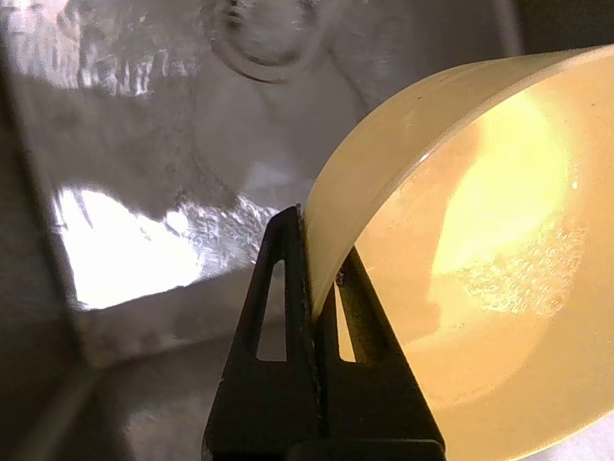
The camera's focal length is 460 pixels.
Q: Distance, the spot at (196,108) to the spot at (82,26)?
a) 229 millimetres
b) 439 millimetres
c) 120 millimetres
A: c
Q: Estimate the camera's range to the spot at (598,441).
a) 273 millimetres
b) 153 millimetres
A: a
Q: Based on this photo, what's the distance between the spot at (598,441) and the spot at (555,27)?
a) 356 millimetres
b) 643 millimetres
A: a
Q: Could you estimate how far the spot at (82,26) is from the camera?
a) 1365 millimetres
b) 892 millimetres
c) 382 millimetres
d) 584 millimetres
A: c
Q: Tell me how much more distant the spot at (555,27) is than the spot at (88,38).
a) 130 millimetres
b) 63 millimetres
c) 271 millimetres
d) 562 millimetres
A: b
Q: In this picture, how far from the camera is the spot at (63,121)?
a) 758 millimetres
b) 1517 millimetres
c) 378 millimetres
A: c
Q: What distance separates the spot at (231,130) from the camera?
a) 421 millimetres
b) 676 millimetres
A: a
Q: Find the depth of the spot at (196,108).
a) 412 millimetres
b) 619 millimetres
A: a
